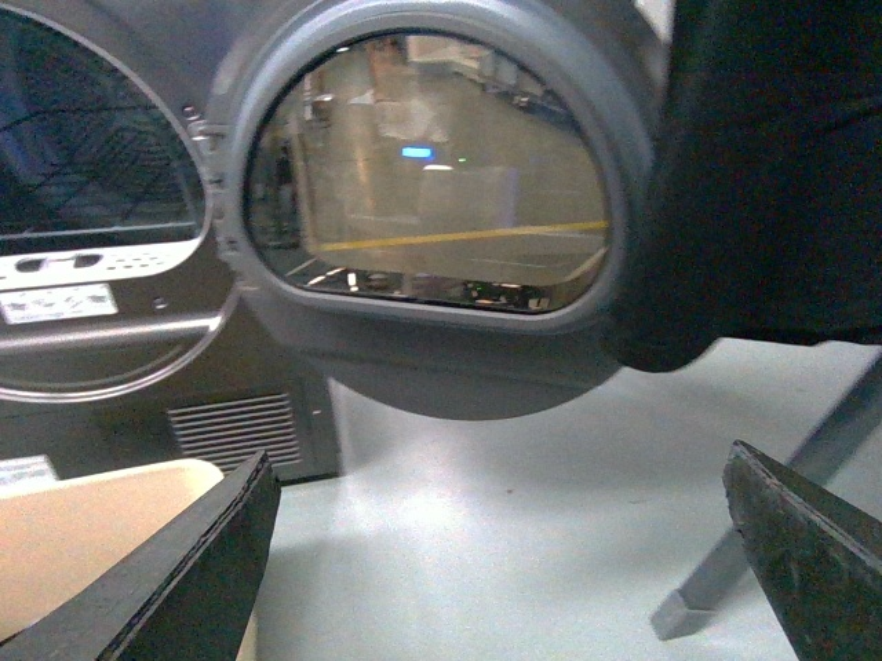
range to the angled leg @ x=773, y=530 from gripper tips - 4.7 centimetres
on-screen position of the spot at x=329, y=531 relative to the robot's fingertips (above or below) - below
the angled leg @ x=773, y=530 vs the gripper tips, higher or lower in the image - lower
